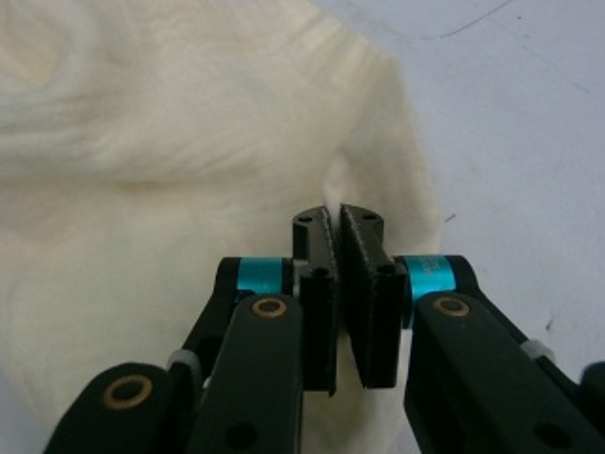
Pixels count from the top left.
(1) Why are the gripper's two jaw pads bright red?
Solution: They aren't red; the gripper's jaw pads are black.
(2) Please determine how far apart point (329,144) and the cloth at (125,161) are. Answer in centimetres.
Solution: 6.5 centimetres
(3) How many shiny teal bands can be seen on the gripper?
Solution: Two teal bands.
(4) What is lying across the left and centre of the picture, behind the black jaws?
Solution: It is a piece of cream-coloured cloth.
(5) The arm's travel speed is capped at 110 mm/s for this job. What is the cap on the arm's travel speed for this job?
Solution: 110 mm/s
